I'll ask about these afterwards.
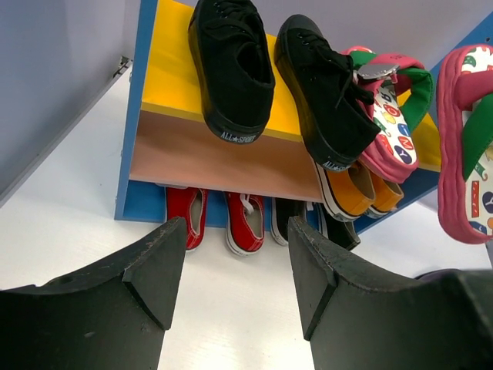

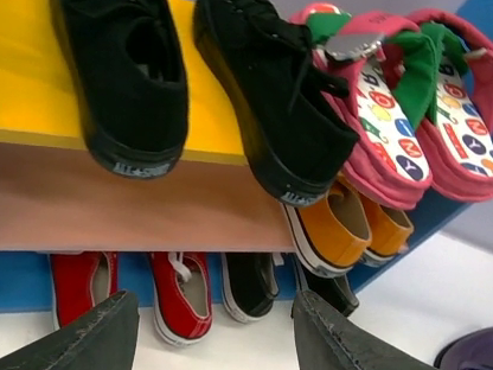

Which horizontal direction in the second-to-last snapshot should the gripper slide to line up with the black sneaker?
right
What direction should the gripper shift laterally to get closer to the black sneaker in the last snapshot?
left
